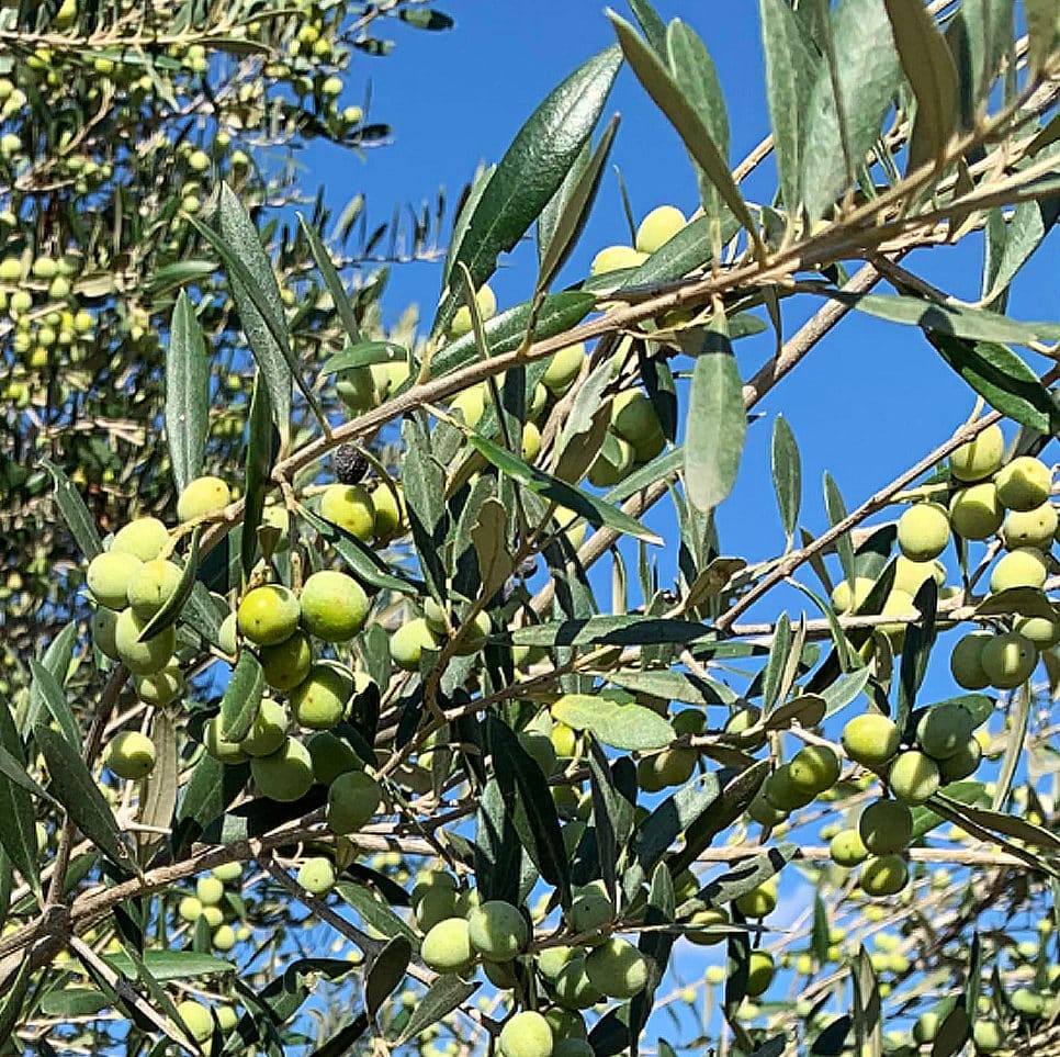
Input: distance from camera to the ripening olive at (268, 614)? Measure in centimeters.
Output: 41.4
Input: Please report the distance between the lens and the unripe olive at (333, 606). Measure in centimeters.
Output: 42.4
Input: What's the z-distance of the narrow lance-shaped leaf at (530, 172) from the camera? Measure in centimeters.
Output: 42.5
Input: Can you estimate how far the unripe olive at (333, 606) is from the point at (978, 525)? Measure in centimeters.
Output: 15.0
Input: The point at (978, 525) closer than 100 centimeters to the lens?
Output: yes
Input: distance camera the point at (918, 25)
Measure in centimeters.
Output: 33.3
